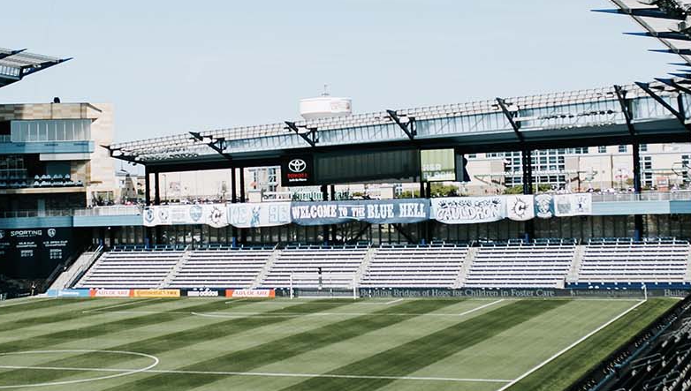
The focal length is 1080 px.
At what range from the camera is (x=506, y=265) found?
68909 millimetres

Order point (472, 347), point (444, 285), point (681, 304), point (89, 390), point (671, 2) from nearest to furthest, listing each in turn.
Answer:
point (671, 2) → point (89, 390) → point (472, 347) → point (681, 304) → point (444, 285)

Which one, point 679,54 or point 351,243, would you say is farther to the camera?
point 351,243

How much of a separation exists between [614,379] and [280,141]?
4837 cm

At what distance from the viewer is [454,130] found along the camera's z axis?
235 ft

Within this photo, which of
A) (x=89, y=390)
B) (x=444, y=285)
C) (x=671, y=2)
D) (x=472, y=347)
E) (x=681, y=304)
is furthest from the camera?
(x=444, y=285)

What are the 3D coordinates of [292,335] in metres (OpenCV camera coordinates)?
(-2.49, 6.51, 50.35)

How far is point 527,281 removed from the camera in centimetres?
6633

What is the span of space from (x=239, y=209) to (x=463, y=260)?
58.0 feet

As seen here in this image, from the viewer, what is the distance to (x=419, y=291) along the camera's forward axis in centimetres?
6673

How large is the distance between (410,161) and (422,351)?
31319 mm

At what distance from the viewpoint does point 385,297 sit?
6721 centimetres

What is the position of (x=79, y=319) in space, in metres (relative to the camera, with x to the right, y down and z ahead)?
(-14.91, 6.91, 60.34)

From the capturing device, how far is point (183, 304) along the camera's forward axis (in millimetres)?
67411

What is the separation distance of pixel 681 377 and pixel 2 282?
59059 millimetres

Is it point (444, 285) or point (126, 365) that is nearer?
point (126, 365)

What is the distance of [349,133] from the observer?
247ft

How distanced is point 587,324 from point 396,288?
19.0 m

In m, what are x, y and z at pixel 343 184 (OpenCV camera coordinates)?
(-0.17, -0.79, 78.86)

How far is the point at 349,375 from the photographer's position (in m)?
39.0

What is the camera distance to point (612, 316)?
174 feet

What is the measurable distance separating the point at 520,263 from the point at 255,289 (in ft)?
56.8

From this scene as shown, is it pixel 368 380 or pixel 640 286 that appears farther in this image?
pixel 640 286
